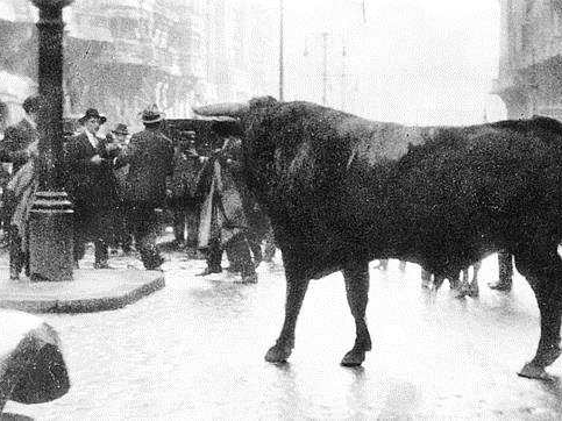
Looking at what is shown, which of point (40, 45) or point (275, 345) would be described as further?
point (40, 45)

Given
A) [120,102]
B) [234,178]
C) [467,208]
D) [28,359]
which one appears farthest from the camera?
[120,102]

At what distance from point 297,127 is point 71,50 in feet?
143

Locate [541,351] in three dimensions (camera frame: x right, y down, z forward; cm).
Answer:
(171, 93, 669)

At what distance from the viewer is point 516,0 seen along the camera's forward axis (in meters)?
51.9

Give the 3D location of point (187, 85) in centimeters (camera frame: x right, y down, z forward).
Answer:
(-621, -835, 6894)

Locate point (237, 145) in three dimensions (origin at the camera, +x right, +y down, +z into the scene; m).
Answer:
(-0.51, -0.77, 12.26)

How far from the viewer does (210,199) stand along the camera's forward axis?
12.0 meters

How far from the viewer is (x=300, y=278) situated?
24.0ft

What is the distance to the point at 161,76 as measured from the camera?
6194 cm

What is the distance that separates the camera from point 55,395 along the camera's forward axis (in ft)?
16.9

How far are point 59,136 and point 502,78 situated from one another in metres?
44.8

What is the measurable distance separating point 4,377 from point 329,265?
10.6ft

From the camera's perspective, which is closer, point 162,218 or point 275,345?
point 275,345

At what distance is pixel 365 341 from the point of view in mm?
7093

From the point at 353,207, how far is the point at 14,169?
6869 millimetres

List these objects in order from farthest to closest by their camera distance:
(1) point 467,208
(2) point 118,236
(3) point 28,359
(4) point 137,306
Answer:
(2) point 118,236 → (4) point 137,306 → (1) point 467,208 → (3) point 28,359

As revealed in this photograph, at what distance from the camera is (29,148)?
37.2 feet

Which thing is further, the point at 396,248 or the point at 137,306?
the point at 137,306

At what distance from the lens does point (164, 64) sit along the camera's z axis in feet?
206

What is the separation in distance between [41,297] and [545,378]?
4873 millimetres

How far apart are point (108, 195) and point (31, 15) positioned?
34.1 m

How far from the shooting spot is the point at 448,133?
6.88 metres
